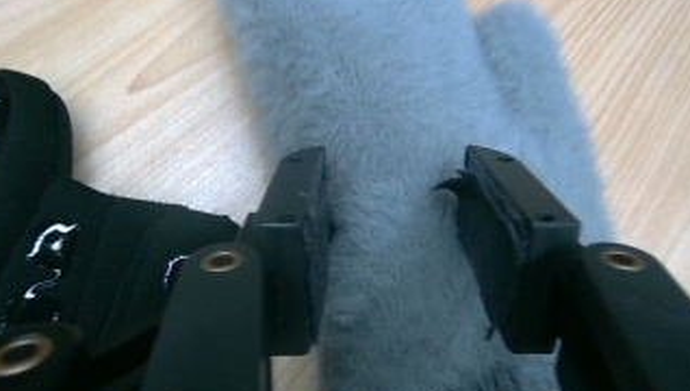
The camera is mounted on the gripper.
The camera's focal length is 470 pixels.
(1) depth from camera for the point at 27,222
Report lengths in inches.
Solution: 4.6 in.
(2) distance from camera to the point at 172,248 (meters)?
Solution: 0.118 m.
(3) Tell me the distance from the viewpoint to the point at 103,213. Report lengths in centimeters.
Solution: 12.1 cm.
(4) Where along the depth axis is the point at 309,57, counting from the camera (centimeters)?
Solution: 13.9 cm.
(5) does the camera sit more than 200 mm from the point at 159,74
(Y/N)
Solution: N.
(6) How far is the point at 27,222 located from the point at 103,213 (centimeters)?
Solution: 1.6 cm.
